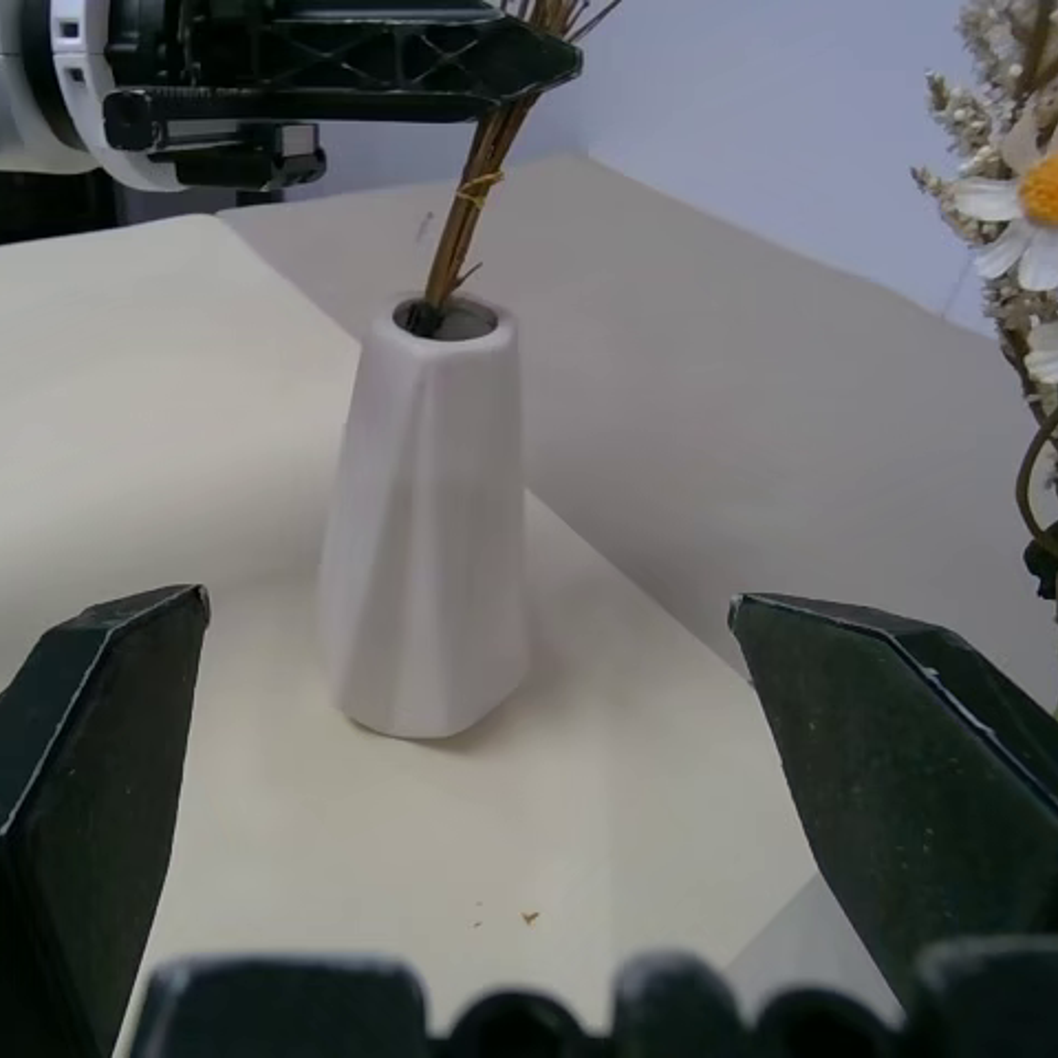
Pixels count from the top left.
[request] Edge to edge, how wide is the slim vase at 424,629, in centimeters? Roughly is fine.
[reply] Just about 6 cm.
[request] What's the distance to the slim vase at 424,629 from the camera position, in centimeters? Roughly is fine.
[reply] It's about 28 cm away.
